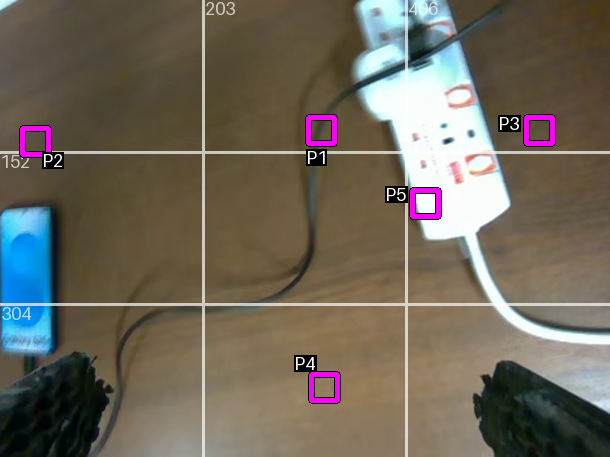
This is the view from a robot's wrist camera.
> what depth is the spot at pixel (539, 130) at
about 32.8cm
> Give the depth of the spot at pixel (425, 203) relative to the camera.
about 32.2cm
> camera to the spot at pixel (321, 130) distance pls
about 37.4cm
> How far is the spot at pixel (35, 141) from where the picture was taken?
about 46.1cm
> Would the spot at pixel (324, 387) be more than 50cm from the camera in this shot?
no
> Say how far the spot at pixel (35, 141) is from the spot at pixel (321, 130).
about 33.4cm
